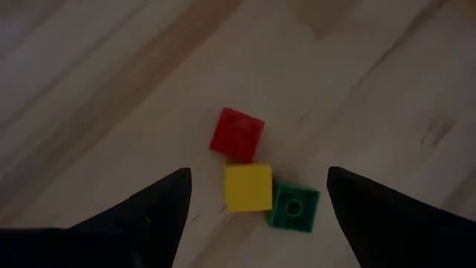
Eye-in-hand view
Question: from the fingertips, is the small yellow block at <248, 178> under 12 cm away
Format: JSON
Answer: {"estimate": true}

